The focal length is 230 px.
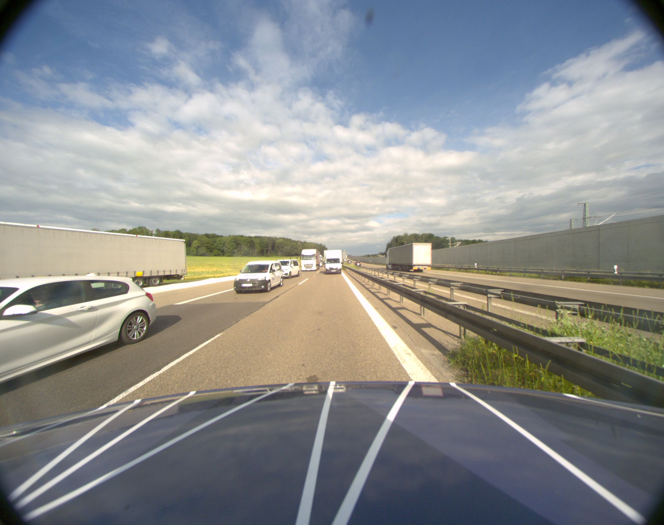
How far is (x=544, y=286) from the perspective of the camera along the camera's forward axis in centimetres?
1482

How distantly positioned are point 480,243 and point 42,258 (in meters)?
48.6

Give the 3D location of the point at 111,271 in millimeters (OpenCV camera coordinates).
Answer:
(-15093, 413, 15880)

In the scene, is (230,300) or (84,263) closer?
(230,300)

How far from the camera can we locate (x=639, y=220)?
18958 mm

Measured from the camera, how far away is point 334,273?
30.7m

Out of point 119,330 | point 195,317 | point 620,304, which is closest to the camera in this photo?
point 119,330

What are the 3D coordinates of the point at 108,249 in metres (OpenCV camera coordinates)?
(-15.22, -1.07, 15.78)

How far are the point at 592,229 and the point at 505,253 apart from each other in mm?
11601

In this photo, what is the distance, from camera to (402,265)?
38.3 meters

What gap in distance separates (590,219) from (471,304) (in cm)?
5563

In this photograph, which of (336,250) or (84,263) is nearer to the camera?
(84,263)

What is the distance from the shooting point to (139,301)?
5.05m

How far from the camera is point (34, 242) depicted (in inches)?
495

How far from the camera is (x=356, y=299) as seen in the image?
33.3 ft

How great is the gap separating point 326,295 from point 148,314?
7301mm

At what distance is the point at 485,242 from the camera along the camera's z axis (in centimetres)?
3797

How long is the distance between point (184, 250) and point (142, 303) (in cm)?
1907

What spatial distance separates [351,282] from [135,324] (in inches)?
560

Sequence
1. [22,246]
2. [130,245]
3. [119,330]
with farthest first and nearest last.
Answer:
[130,245] > [22,246] > [119,330]

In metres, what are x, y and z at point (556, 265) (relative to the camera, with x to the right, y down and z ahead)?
(25.06, 0.02, 26.23)

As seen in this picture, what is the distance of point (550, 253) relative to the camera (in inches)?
1058

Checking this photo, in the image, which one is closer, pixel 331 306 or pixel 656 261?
pixel 331 306
